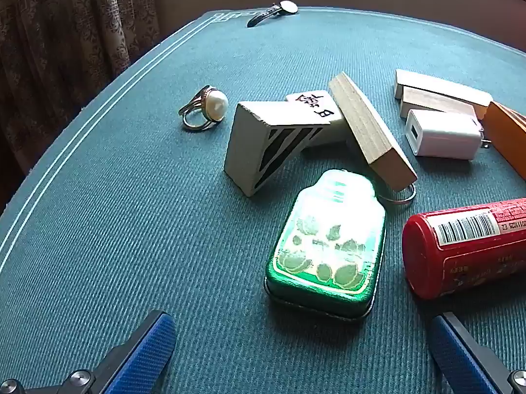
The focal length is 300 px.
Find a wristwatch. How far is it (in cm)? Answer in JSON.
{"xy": [285, 8], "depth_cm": 40.4}
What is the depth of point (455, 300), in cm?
11.8
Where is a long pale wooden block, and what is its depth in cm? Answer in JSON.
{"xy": [382, 153], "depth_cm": 13.1}
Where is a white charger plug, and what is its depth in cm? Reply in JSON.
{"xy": [434, 133], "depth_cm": 15.9}
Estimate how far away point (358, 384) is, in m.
0.099
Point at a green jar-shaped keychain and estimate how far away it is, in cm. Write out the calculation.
Pixel: (325, 259)
Opposite edges: (283, 228), (381, 255)
Span in pixels = √((381 − 283)² + (255 − 228)²) = 102 px
True span ≈ 3.9 cm
Distance = focal length × true span ÷ span in pixels = 300 × 3.9 ÷ 102 = 11.5 cm
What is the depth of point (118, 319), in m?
0.111
